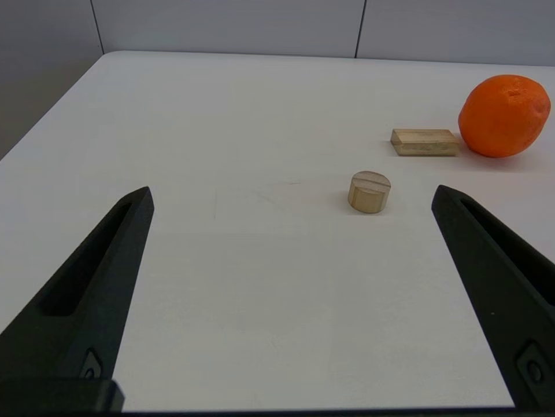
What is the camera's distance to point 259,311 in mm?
229

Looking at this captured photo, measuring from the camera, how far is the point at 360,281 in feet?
0.824

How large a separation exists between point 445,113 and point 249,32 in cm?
31.3

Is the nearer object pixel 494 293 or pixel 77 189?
pixel 494 293

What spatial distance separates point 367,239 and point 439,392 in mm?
115

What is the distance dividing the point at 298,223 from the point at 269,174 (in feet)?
0.231

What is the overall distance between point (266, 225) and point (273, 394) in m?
0.129

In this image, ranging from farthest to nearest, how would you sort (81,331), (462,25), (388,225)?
1. (462,25)
2. (388,225)
3. (81,331)

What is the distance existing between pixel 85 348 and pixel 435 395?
0.187m

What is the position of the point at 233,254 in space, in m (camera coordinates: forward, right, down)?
(0.264, -0.032, 0.033)

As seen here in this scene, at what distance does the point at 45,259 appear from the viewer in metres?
0.252

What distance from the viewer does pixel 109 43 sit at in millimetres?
573

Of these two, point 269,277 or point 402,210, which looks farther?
point 402,210

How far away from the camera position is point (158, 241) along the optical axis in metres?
0.271

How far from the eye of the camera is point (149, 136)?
1.256 ft

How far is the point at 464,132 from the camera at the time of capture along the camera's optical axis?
14.82 inches

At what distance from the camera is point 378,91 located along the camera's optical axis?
500 mm

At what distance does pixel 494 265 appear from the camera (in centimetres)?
9.0

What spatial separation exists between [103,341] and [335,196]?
0.855 feet

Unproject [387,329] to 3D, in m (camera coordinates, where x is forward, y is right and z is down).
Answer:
(0.224, 0.066, 0.073)

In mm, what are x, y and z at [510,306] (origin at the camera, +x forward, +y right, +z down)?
(84, 52, 22)

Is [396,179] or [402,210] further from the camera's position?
[396,179]

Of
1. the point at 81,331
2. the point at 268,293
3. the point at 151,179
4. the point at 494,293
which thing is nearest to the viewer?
the point at 81,331
